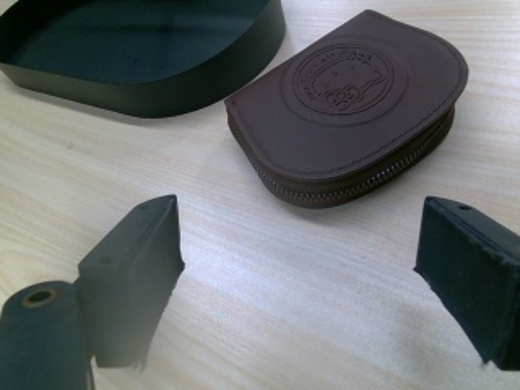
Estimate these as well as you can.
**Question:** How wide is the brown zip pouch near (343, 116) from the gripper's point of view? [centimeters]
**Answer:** That'd be about 10.8cm.

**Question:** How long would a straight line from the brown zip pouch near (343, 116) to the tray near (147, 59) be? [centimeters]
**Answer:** Roughly 19.2cm.

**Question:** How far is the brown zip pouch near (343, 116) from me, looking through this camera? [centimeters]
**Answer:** Looks like 16.0cm.

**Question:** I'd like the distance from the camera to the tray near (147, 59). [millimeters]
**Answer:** 280mm, roughly.

